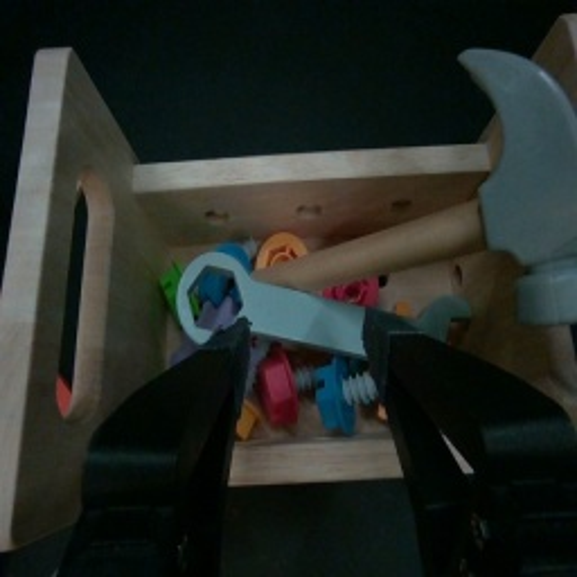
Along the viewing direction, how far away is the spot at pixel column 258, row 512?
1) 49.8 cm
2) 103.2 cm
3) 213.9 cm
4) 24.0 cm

4

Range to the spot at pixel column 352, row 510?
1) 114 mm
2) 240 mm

2

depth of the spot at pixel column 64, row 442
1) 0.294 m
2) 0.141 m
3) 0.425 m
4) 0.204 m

2

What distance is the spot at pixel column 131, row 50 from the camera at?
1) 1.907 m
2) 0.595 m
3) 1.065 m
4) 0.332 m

4

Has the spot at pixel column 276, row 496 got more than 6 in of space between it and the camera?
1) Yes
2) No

1

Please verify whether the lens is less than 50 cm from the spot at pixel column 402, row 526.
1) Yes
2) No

1

